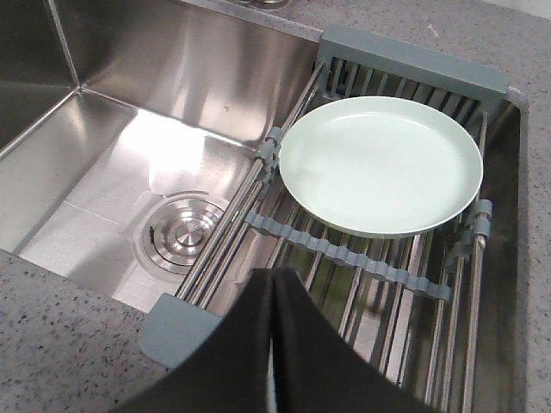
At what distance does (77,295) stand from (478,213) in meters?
0.286

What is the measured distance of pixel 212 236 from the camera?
1.015 feet

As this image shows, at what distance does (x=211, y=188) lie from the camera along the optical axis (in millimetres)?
569

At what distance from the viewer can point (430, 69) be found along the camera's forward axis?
428 mm

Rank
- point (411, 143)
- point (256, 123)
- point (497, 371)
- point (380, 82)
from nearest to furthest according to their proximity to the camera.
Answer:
point (497, 371) < point (411, 143) < point (380, 82) < point (256, 123)

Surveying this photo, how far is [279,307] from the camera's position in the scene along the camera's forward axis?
0.308ft

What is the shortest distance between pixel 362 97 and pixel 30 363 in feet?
1.200

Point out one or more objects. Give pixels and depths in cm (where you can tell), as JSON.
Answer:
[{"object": "round drain cover", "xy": [179, 233], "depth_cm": 52.4}, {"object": "pale mint-green plate", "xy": [380, 164], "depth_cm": 41.1}, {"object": "wire drying rack", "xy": [370, 271]}]

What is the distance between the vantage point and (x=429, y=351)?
1.077 feet

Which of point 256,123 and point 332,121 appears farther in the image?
point 256,123

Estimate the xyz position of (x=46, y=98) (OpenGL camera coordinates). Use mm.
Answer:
(-321, 136, -611)

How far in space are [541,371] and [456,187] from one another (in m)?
0.169

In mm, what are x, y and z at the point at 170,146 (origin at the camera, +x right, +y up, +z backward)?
(-147, 68, -610)

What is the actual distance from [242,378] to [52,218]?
52.7 cm

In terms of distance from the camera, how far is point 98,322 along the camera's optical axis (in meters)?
0.239

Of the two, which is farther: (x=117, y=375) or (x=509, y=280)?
(x=509, y=280)

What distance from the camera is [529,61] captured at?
45.5 cm

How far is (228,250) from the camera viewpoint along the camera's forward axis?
1.047 ft
